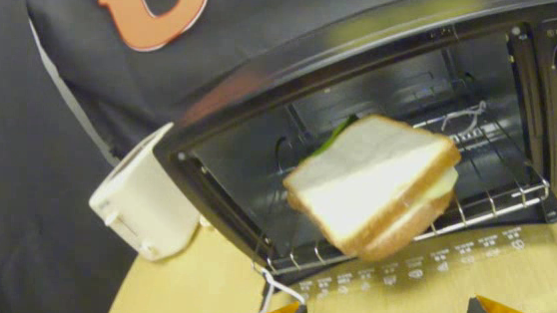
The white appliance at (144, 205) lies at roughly 43.9 cm from the camera.
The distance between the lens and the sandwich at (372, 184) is 18.7 cm.
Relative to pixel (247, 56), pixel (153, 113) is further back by 12.2 cm.
